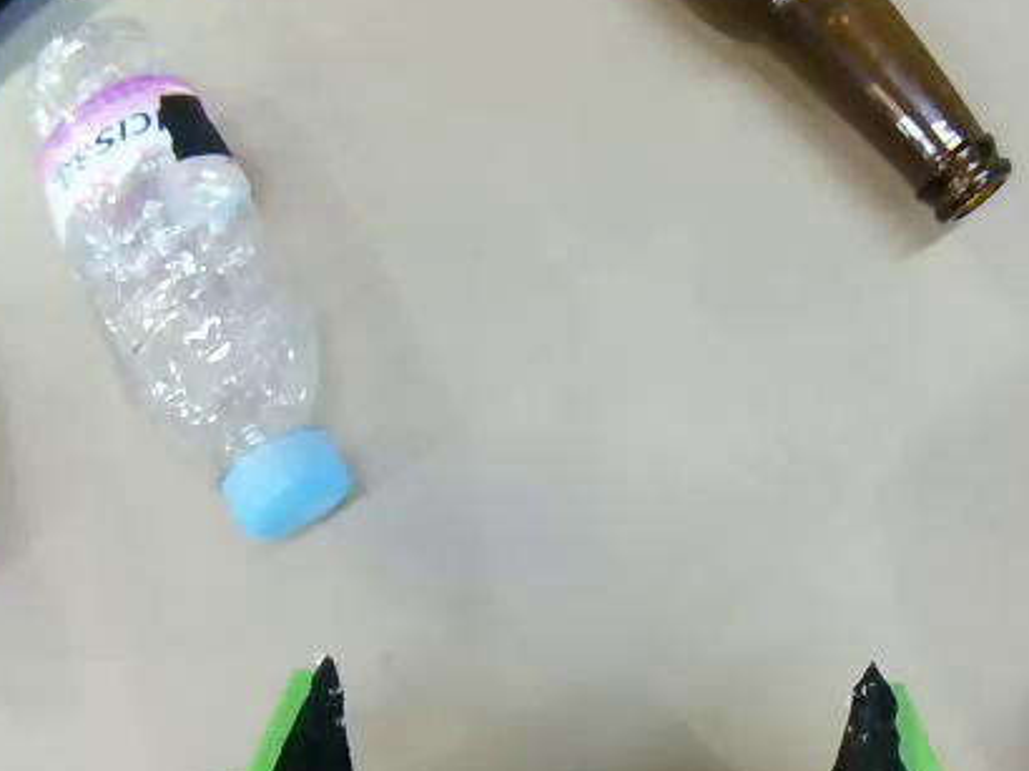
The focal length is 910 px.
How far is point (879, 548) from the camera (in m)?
0.23
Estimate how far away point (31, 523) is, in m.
0.27
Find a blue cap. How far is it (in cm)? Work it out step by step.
Position in the image: (287, 483)
Edges: (234, 514), (338, 452)
Span in the image = √((338 − 234)² + (514 − 452)²) = 121 px
Real span ≈ 3.2 cm
Depth = focal length × real span ÷ span in the image = 910 × 3.2 ÷ 121 = 24.1 cm
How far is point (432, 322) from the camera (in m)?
0.26
